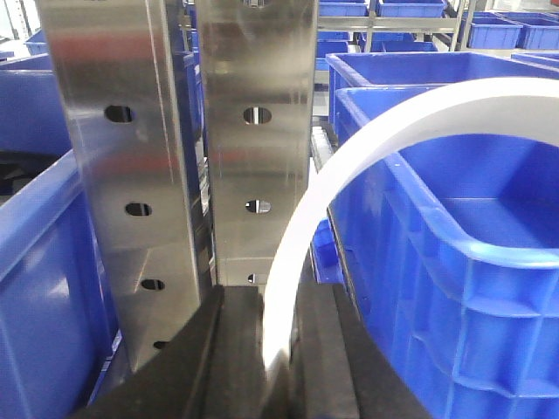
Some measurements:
Prompt: What's the z-distance of the spot at pixel 267,144 from the camera?
Response: 19.4 centimeters.

Prompt: Quick one: how much further out is the spot at pixel 59,367 than the blue bin located at 489,253?
Response: 6.0 centimeters.

Prompt: When you look at this photo, can you tell me which of the two, the spot at pixel 157,389 or the spot at pixel 414,304, is positioned farther away from the camera that took it?
Response: The spot at pixel 414,304.

Prompt: whats closer to the camera the spot at pixel 291,69 or the spot at pixel 466,324
Response: The spot at pixel 291,69.

Prompt: What's the distance from my viewpoint to the spot at pixel 152,15?
Response: 16.3 centimeters.

